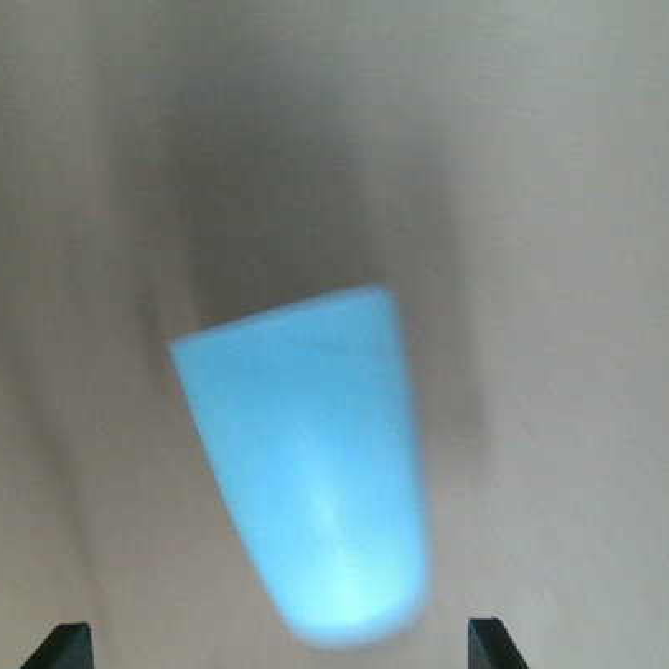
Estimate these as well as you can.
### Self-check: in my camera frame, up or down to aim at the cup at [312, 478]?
up

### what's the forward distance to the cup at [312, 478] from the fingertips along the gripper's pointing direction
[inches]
1.3

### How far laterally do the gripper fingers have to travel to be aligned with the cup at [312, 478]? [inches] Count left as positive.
-0.3

